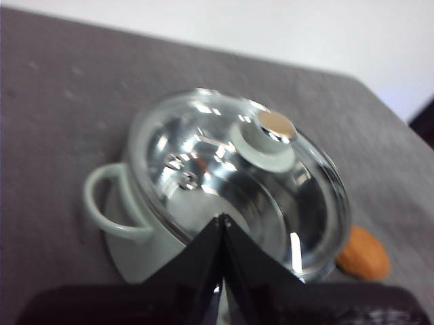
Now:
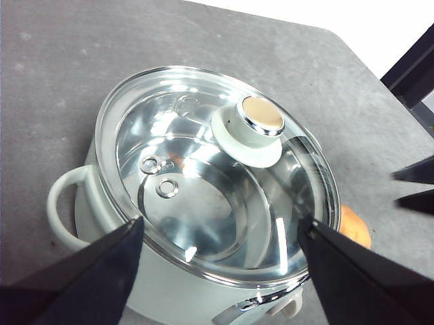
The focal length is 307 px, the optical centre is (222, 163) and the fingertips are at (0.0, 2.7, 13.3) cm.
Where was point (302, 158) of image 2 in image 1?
[311, 168]
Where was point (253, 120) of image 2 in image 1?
[268, 128]
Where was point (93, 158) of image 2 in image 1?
[126, 158]
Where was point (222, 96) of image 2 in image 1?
[241, 115]
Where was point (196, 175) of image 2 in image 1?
[214, 191]
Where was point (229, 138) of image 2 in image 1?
[246, 146]
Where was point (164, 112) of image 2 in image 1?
[189, 131]
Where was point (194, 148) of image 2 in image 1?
[214, 166]
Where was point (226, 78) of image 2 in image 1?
[246, 101]
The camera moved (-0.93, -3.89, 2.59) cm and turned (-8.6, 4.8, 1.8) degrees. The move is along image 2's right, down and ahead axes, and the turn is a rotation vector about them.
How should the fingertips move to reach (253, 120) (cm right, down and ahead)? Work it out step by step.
In image 1: (268, 128)
Lens distortion: small
With the camera's turn undone = (268, 128) rotated by (8.6, -4.8, -1.8) degrees = (241, 80)
Parallax in y = 80 - 120 = -40 px
Pixels from centre = 80 - 163 = -83 px
Depth = (focal length * move down - pixels from centre * move ahead) / parallax = (307 * (-3.89) - (-83) * 2.59) / (-40) = (-1194.23 - (-214.97)) / (-40) = -979.26 / (-40) = 24.5 cm
Right of the camera = (x - centre x) * depth / focal length = (253 - 222) * 24.5 / 307 = 2.5 cm
Down from the camera = (y - centre y) * depth / focal length = (120 - 163) * 24.5 / 307 = -3.4 cm
From the fingertips = (right, down, depth) - fingertips = (2.5, -3.4, 24.5) - (0.0, 2.7, 13.3) = (2.5, -6.1, 11.2) cm
If I closed now, would that point be between the fingertips? no
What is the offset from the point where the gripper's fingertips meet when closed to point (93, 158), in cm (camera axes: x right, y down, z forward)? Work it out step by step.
In image 1: (126, 158)
Lens distortion: small
With the camera's turn undone = (126, 158) rotated by (8.6, -4.8, -1.8) degrees = (95, 114)
Parallax in y = 114 - 158 = -44 px
Pixels from centre = 114 - 163 = -49 px
Depth = (focal length * move down - pixels from centre * move ahead) / parallax = (307 * (-3.89) - (-49) * 2.59) / (-44) = (-1194.23 - (-126.91)) / (-44) = -1067.32 / (-44) = 24.3 cm
Right of the camera = (x - centre x) * depth / focal length = (93 - 222) * 24.3 / 307 = -10.2 cm
Down from the camera = (y - centre y) * depth / focal length = (158 - 163) * 24.3 / 307 = -0.4 cm
From the fingertips = (right, down, depth) - fingertips = (-10.2, -0.4, 24.3) - (0.0, 2.7, 13.3) = (-10.2, -3.1, 11.0) cm
If I closed now, would that point be between the fingertips? no
